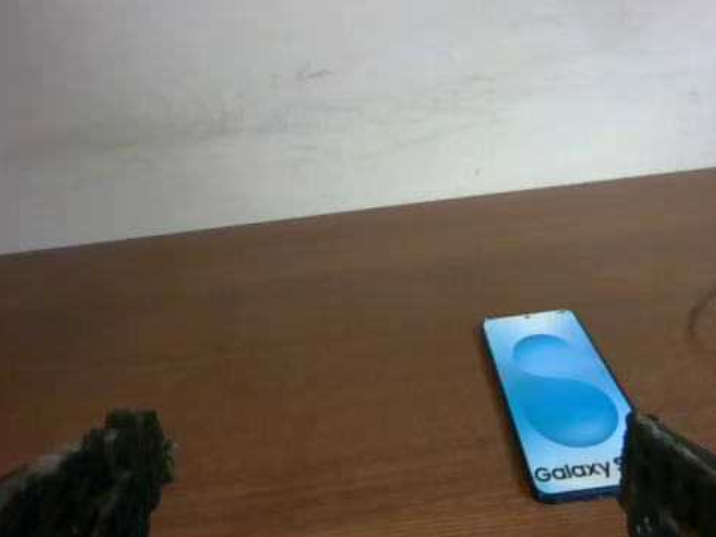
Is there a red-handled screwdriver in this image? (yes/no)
No
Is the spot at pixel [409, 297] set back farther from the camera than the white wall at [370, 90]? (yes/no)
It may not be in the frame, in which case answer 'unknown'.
No
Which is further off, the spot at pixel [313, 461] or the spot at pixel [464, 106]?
Given the spot at pixel [313, 461] and the spot at pixel [464, 106], the farther one from the lens is the spot at pixel [464, 106].
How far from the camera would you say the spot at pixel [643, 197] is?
In this image, the depth of the spot at pixel [643, 197] is roughly 0.544 meters.
